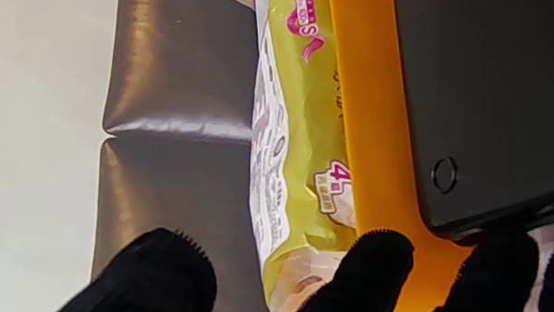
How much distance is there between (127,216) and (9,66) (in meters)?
0.207

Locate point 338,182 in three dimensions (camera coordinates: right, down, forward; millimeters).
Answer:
(24, 10, 187)

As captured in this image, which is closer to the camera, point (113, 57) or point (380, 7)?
point (380, 7)

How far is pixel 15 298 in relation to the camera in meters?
0.480

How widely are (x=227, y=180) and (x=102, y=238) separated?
0.488 feet

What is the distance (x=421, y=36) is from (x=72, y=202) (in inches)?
17.90

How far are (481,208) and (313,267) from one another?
73mm

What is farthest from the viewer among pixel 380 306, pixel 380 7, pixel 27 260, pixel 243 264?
pixel 243 264

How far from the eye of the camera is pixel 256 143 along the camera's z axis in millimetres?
259

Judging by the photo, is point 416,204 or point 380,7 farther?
point 380,7

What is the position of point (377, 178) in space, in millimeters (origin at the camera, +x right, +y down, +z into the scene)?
(38, 9, 184)

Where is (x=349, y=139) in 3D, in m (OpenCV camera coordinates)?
(0.028, -0.006, 0.189)

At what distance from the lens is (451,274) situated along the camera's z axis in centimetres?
17.3

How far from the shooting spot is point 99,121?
58.4cm

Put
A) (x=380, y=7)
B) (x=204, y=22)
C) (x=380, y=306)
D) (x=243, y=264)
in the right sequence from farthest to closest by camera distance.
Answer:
1. (x=204, y=22)
2. (x=243, y=264)
3. (x=380, y=7)
4. (x=380, y=306)

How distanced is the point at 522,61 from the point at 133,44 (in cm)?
57.9

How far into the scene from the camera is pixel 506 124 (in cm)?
12.7

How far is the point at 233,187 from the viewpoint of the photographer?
0.590 metres

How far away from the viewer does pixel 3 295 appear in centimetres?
47.8

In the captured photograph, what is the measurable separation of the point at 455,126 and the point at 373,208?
4.6cm

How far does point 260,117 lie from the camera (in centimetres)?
26.6

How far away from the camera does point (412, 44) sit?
0.172m

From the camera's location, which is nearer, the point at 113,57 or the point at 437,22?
the point at 437,22
